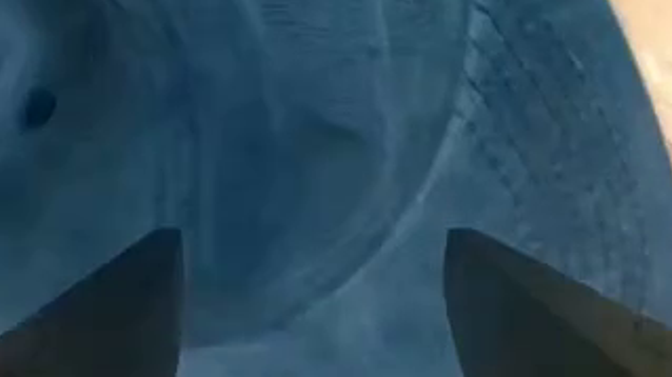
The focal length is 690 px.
How far is it from the spot at (329, 314) over to the spot at (559, 72)?
[A] 14.3 centimetres
[B] 7.3 centimetres
[B]
How far is it from the spot at (475, 20) over to the spot at (220, 135)?
[A] 5.9 centimetres
[B] 10.4 centimetres
[A]
How far is it from the spot at (89, 243) over to the spot at (630, 118)?
[A] 6.2 centimetres
[B] 11.7 centimetres
[B]
How far does the camera sit from the spot at (559, 72)?
[A] 14.6 centimetres
[B] 65.9 centimetres
[C] 31.0 centimetres
[D] 139.9 centimetres
[A]
Along the viewing direction, how far away is the spot at (630, 118)?
[A] 10.4 centimetres
[B] 15.1 centimetres
[C] 4.9 centimetres
[D] 7.1 centimetres
[B]
Estimate the camera's range to the spot at (89, 243).
[A] 14.0 centimetres
[B] 5.8 centimetres
[C] 9.0 centimetres
[D] 21.8 centimetres
[A]
I want to know how far the spot at (220, 135) is from the camera.
[A] 15.0 centimetres
[B] 7.2 centimetres
[A]
